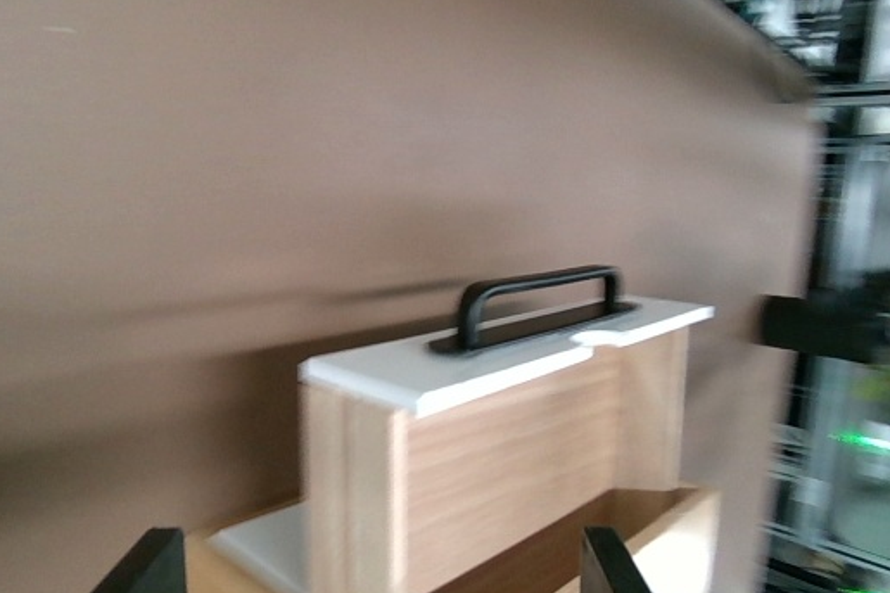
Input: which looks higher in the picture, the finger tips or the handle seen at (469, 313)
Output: The handle seen at (469, 313).
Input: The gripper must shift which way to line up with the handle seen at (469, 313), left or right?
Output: Right.
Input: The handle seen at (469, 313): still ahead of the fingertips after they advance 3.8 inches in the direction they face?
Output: Yes.
